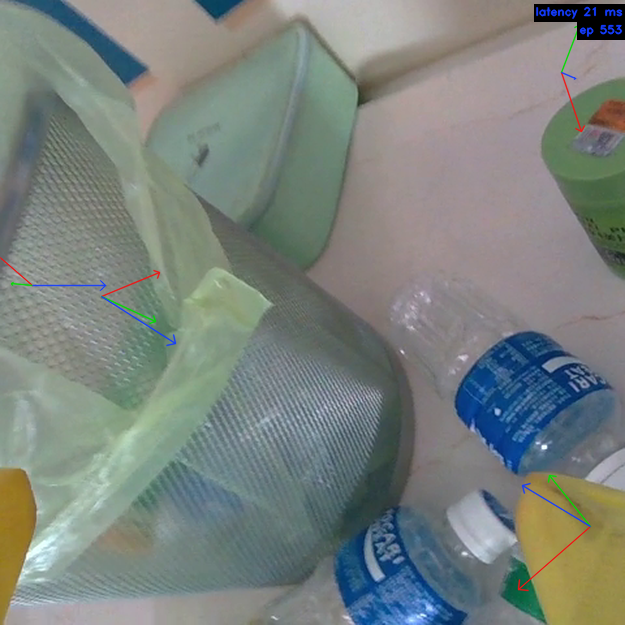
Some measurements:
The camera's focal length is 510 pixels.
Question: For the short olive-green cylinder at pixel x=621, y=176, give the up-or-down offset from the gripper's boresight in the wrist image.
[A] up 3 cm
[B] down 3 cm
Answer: A

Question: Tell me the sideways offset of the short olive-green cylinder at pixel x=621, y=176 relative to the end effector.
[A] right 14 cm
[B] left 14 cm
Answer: A

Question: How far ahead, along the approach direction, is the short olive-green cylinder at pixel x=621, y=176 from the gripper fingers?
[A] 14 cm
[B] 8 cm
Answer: A

